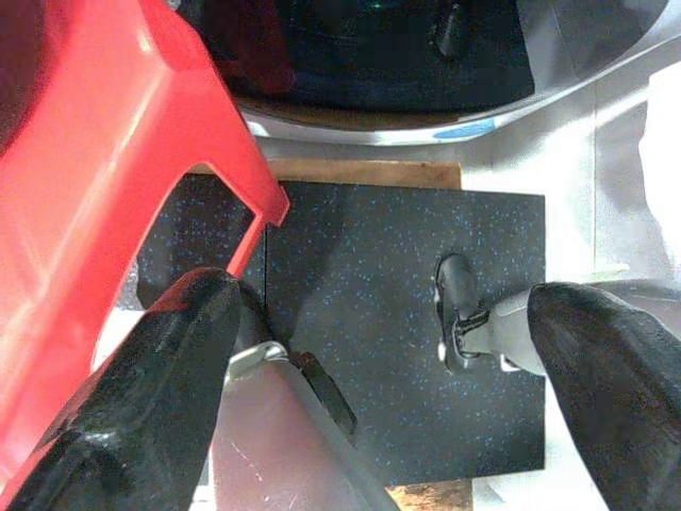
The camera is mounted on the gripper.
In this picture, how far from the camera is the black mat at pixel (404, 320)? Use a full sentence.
The camera depth at the black mat at pixel (404, 320) is 69.5 cm.
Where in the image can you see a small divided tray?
This photo doesn't show any small divided tray.
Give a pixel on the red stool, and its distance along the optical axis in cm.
(97, 139), 19.8 cm
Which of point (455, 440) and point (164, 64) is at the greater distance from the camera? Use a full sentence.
Between point (164, 64) and point (455, 440), the one that lies farther from the camera is point (455, 440).
